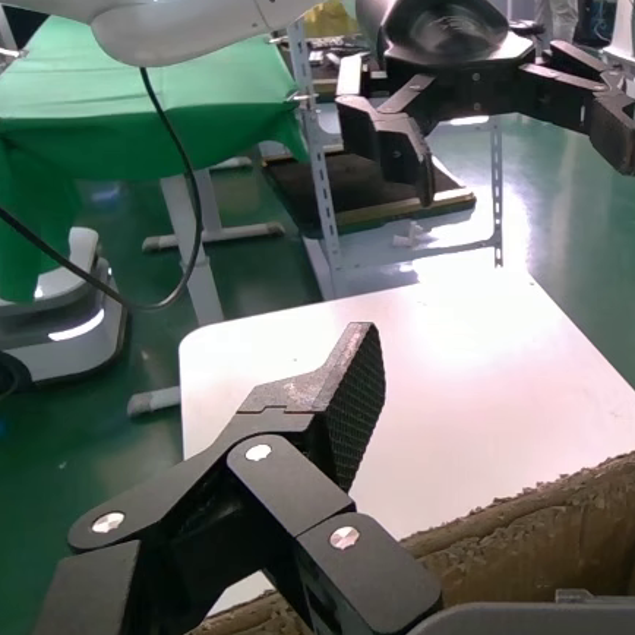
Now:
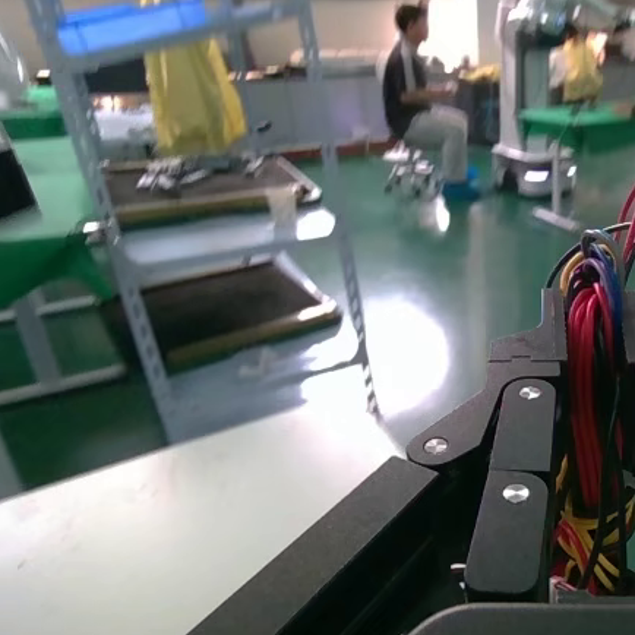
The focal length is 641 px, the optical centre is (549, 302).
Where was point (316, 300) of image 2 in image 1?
[456, 183]
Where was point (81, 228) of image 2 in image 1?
[291, 97]
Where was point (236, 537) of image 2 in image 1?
[446, 363]
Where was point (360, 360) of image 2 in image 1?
[494, 242]
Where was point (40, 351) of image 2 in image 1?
[208, 202]
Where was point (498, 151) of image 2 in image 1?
[608, 51]
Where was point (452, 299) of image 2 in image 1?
[556, 196]
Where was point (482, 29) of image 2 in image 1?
out of view
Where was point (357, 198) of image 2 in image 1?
hidden
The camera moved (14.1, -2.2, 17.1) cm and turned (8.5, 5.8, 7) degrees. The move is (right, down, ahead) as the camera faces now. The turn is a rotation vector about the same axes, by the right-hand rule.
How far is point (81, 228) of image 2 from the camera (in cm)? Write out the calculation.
In image 1: (291, 97)
Lens distortion: too large to triangulate
Depth ≈ 118.5 cm
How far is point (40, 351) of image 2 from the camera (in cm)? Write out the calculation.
In image 1: (208, 202)
Lens distortion: too large to triangulate
Depth ≈ 206.8 cm
